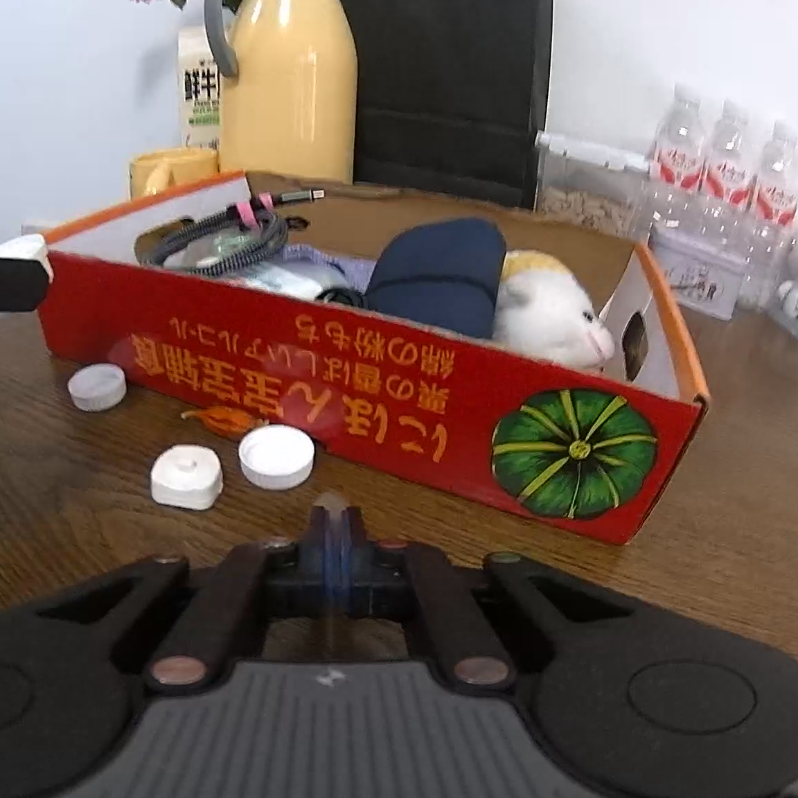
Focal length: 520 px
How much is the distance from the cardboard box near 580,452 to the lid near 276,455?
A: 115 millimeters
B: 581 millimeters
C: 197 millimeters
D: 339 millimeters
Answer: A
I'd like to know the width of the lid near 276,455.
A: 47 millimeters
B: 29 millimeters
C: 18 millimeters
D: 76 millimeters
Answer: B
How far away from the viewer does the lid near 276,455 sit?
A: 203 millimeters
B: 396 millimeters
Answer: A
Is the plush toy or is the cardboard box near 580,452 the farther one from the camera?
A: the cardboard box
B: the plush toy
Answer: B
